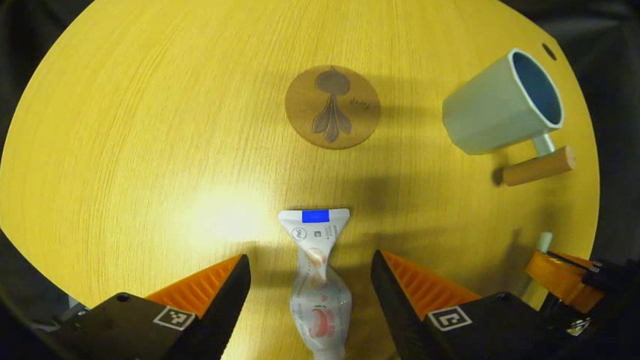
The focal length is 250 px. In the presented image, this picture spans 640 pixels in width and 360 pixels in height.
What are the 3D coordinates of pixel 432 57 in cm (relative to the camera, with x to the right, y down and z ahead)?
(11.6, -13.8, 19.9)

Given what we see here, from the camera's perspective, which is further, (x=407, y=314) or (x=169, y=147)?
(x=169, y=147)

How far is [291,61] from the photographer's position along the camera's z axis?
0.18 metres

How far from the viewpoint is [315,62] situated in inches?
7.25

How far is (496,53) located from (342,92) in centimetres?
24.2

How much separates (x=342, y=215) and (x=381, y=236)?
0.04 metres

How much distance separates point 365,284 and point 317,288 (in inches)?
1.78

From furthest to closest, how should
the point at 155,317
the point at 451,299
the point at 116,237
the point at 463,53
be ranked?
the point at 463,53, the point at 116,237, the point at 451,299, the point at 155,317

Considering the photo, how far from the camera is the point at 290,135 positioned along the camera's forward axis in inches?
6.90

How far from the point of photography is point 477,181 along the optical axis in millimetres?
194

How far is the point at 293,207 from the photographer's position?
0.556 ft

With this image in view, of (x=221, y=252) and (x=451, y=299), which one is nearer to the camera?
(x=451, y=299)

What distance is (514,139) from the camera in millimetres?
134

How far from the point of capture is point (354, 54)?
0.621 feet

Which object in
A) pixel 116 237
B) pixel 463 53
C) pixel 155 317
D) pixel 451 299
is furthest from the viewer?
pixel 463 53

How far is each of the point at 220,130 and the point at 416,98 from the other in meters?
0.17

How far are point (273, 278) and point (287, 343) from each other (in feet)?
0.25

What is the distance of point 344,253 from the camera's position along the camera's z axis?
0.17 m

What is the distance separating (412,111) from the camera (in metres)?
0.19

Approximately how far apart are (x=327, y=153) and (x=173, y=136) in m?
0.12

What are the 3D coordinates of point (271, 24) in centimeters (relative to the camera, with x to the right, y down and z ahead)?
(-4.6, -16.5, 18.2)

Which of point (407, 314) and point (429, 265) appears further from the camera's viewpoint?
point (429, 265)

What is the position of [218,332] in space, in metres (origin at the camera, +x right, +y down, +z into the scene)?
(-0.044, 0.079, 0.082)
